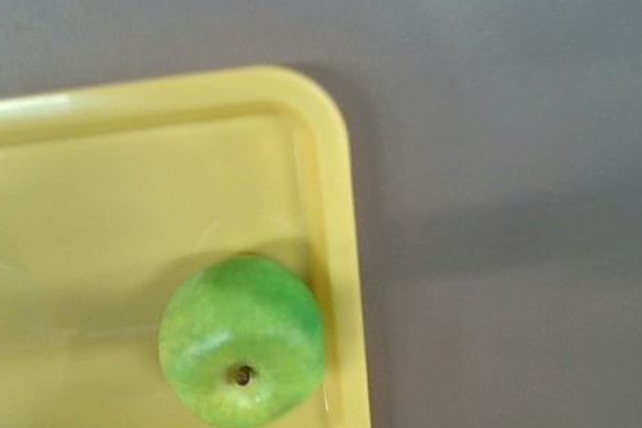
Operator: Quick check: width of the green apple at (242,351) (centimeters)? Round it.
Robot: 7 cm
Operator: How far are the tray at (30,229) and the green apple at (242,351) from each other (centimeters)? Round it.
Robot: 14 cm
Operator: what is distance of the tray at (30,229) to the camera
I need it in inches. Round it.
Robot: 11 in
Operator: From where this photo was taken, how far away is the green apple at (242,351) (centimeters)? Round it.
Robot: 23 cm
